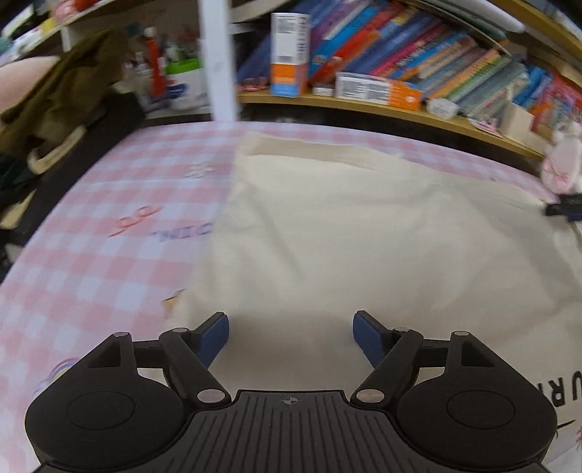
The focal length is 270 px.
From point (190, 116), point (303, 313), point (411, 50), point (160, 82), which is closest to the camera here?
point (303, 313)

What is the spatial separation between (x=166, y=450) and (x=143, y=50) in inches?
22.32

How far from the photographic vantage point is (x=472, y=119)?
1.329ft

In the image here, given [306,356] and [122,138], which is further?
[122,138]

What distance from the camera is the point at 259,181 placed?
291mm

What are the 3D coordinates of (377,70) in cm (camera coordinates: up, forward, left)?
(32.2, 39.0, -15.3)

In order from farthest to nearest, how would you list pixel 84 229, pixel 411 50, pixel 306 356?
1. pixel 411 50
2. pixel 84 229
3. pixel 306 356

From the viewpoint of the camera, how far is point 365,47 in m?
0.362

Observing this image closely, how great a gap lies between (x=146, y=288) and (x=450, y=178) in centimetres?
37.2

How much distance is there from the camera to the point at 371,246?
230 mm

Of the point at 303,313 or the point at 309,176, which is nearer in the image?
the point at 303,313

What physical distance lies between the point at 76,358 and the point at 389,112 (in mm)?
515

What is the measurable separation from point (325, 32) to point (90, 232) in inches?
18.28

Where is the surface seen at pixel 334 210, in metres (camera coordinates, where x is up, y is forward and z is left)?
(0.038, 0.260, -0.041)

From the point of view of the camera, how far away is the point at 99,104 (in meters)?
0.333

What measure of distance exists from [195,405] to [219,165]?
0.307 meters

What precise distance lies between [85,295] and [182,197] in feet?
0.476

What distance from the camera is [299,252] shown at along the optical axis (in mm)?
223

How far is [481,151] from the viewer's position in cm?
41.0

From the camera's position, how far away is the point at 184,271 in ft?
0.683

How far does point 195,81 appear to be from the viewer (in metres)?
0.422

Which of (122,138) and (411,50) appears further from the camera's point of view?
(122,138)

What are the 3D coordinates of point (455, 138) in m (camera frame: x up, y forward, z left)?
(0.208, 0.408, -0.305)
